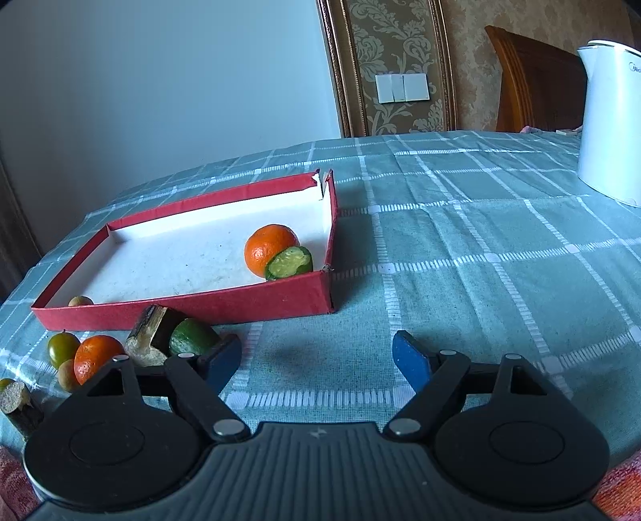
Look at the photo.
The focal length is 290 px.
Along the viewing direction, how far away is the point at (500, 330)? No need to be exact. about 15cm
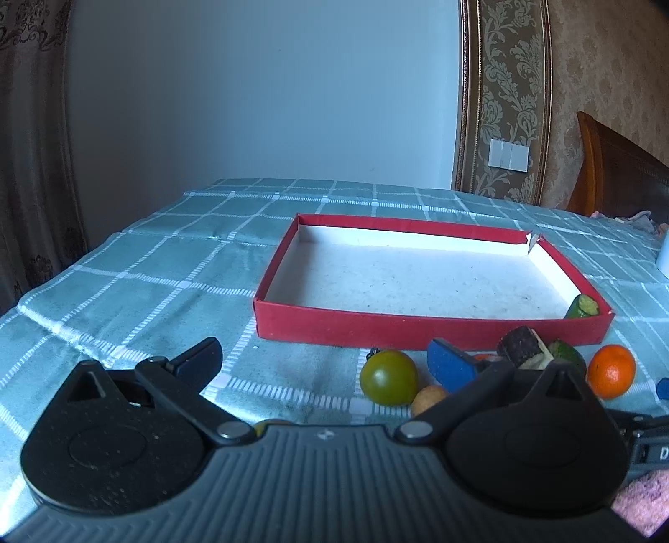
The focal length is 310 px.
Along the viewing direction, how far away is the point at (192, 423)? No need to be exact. about 6cm
